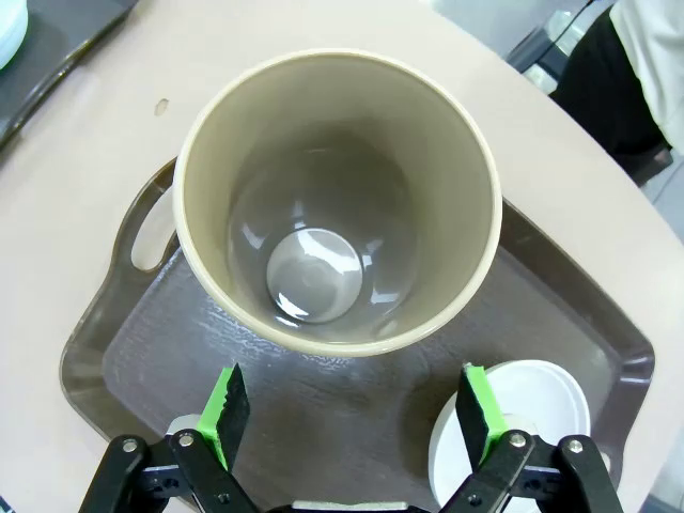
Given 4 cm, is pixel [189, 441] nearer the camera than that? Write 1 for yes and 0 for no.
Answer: 0
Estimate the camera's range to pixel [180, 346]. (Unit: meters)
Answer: 0.247
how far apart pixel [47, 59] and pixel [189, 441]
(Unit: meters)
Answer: 0.428
